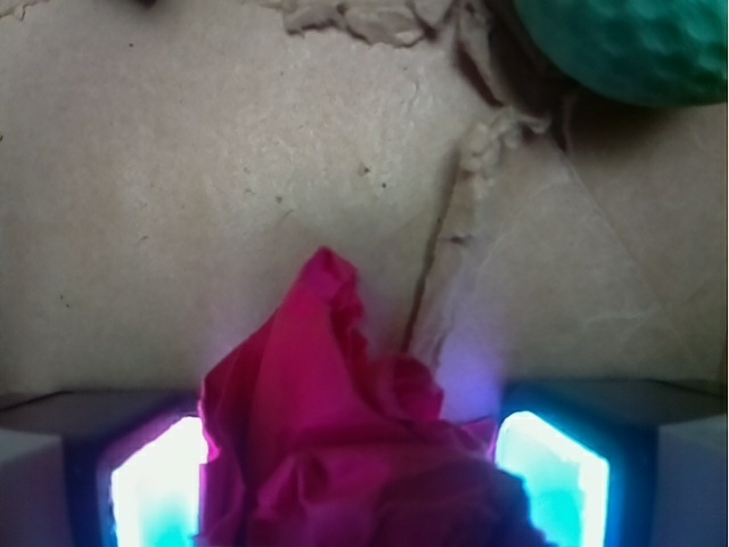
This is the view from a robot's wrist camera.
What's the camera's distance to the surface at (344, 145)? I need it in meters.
~0.059 m
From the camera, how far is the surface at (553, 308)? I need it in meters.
~0.062 m
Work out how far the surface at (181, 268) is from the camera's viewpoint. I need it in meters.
~0.060 m
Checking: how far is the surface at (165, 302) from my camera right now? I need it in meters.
~0.061 m
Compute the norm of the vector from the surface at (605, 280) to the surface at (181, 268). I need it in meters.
~0.070 m
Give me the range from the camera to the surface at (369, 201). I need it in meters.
~0.060 m
